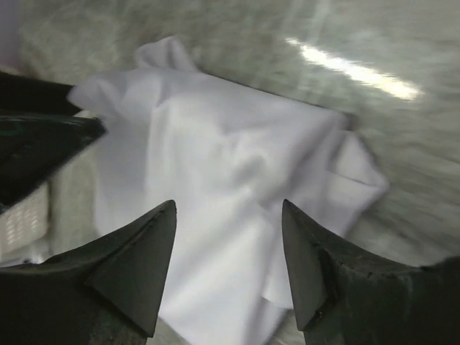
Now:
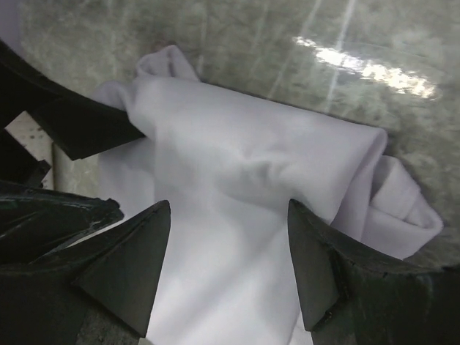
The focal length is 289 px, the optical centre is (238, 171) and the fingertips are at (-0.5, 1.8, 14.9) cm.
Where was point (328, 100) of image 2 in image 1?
[301, 86]
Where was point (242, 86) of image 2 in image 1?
[232, 75]
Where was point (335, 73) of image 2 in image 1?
[307, 63]
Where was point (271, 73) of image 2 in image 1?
[256, 63]
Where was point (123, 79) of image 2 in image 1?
[122, 66]
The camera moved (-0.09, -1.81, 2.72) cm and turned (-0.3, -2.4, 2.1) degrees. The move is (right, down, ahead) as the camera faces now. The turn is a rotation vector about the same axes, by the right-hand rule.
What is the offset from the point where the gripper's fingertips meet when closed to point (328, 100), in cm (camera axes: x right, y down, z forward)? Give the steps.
Match in image 1: (301, 86)
Lens distortion: small
Corrected for the turn = (301, 86) rotated by (0.3, 2.4, -2.1) degrees = (311, 81)
Parallax in y = 81 - 100 = -19 px
Pixels from centre = 81 - 171 = -90 px
Depth = (focal length * move down - pixels from centre * move ahead) / parallax = (289 * (-1.81) - (-90) * 2.72) / (-19) = (-523.09 - (-244.8)) / (-19) = -278.29 / (-19) = 14.6 cm
Right of the camera = (x - centre x) * depth / focal length = (328 - 238) * 14.6 / 289 = 4.5 cm
Down from the camera = (y - centre y) * depth / focal length = (100 - 171) * 14.6 / 289 = -3.6 cm
Offset = (right, down, depth) - fingertips = (4.5, -3.6, 14.6) - (-0.5, 1.8, 14.9) = (5.0, -5.4, -0.3) cm
Would closing now pinch that exact spot? no
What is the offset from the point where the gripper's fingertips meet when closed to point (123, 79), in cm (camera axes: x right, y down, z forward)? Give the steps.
Match in image 1: (122, 66)
Lens distortion: small
Corrected for the turn = (122, 66) rotated by (0.3, 2.4, -2.1) degrees = (132, 70)
Parallax in x = 132 - 123 = 9 px, too small to triangulate
Estimated depth ≈ 27.2 cm
Right of the camera ≈ -10.9 cm
Down from the camera ≈ -8.8 cm
Offset = (right, down, depth) - fingertips = (-10.9, -8.8, 27.2) - (-0.5, 1.8, 14.9) = (-10.4, -10.6, 12.3) cm
Would closing now pinch that exact spot? no
